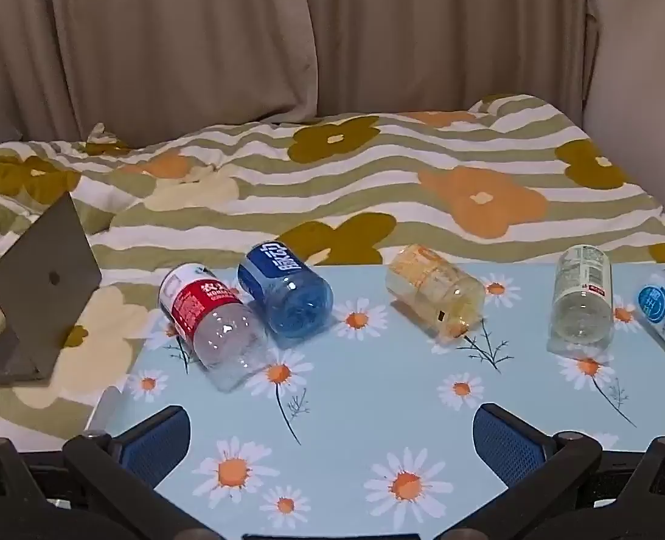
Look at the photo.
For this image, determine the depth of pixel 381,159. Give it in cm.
104.5
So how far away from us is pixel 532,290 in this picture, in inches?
17.8
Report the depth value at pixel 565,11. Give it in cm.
120.0
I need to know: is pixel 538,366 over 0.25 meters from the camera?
Yes
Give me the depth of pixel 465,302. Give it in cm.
39.2
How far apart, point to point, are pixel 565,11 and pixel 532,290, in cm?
130.3
